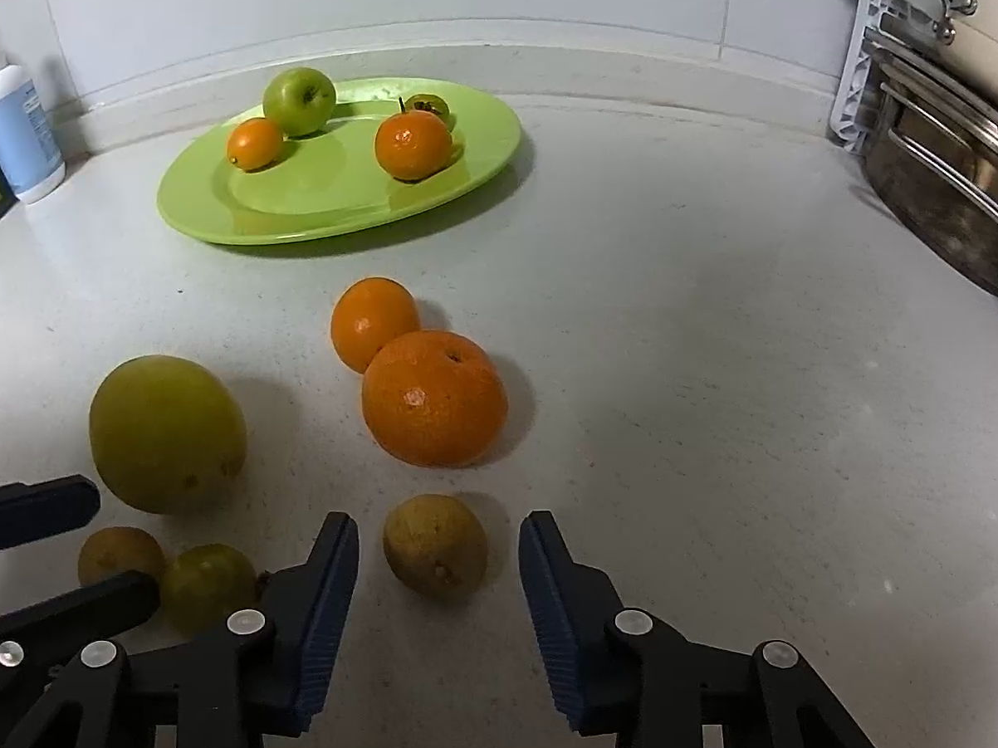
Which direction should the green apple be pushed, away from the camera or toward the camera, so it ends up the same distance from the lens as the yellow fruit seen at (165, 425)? Toward the camera.
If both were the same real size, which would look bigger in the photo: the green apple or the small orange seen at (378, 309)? The small orange.
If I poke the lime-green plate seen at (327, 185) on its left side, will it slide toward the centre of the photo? Yes.
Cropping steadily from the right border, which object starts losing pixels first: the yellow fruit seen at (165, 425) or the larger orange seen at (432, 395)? The larger orange.
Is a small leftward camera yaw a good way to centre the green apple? Yes.
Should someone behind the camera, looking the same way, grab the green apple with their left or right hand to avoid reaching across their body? Left.
